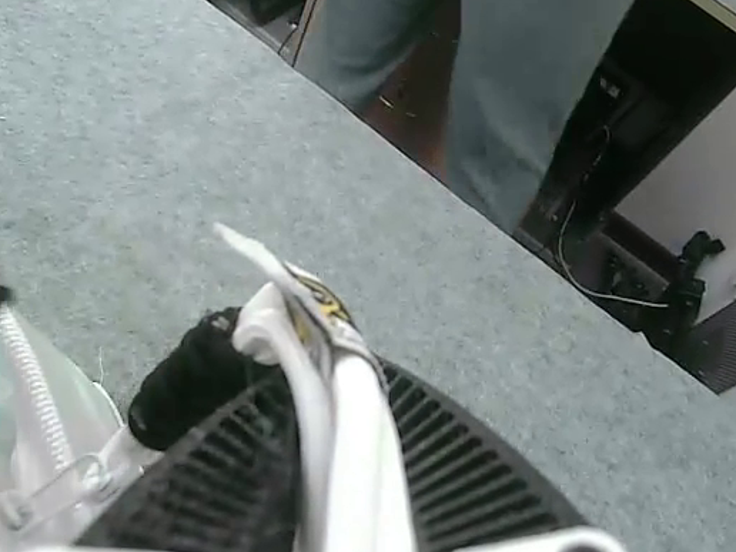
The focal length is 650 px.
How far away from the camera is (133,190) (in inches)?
17.08

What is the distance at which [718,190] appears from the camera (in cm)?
146.4

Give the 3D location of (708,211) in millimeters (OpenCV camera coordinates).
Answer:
(800, -151, 1505)

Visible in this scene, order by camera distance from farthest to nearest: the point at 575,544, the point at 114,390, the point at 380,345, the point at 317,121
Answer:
the point at 317,121 > the point at 380,345 > the point at 114,390 > the point at 575,544

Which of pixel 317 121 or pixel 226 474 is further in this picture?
pixel 317 121

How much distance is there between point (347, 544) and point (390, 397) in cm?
2.9

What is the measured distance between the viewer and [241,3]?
61.12 inches

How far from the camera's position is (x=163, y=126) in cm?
47.3

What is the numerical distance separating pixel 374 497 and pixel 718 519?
1.513 ft

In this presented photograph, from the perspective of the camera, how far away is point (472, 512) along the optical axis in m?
0.087

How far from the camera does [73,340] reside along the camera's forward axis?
366mm

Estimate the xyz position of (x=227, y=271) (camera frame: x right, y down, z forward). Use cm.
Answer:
(-9.1, -0.3, 42.5)

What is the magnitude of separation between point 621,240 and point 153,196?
135.5cm

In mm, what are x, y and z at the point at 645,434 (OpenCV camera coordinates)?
(203, 116, 474)

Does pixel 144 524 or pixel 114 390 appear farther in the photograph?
pixel 114 390

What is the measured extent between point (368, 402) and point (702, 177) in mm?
1583

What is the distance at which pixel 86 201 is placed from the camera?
41.7 centimetres

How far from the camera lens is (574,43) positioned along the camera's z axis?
0.736 meters

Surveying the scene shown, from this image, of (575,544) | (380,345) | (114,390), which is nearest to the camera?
(575,544)

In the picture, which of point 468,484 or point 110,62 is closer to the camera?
point 468,484

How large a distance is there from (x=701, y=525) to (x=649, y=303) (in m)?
1.110

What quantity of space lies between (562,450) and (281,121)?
32.4cm

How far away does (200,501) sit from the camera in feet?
0.286
